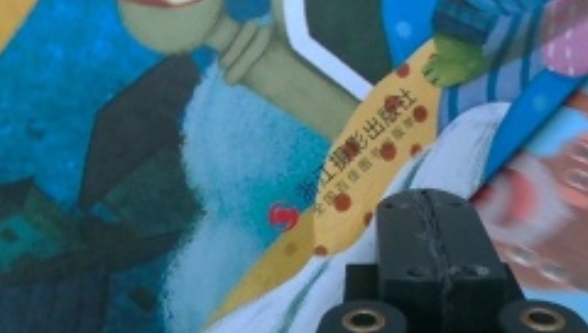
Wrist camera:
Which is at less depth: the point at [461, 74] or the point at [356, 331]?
The point at [356, 331]
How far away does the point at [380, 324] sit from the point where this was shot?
6.5 cm
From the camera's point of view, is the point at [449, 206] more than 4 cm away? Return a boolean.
True
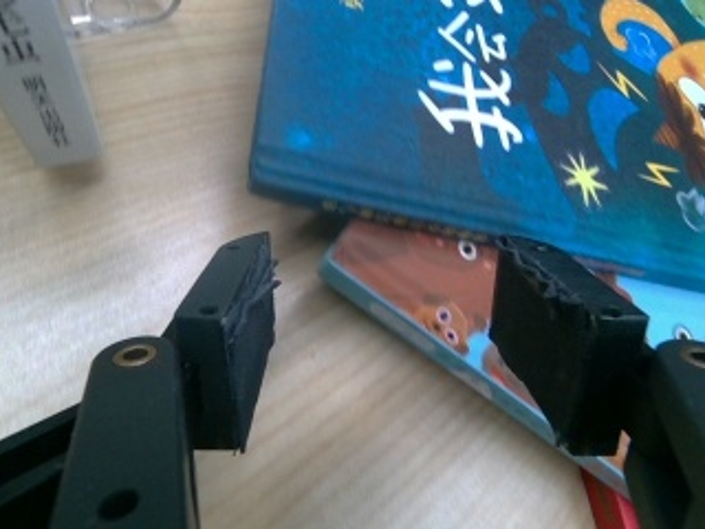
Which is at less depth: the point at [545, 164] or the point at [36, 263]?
The point at [36, 263]
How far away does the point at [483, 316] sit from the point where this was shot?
12.9 cm
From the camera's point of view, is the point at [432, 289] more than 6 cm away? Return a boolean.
True
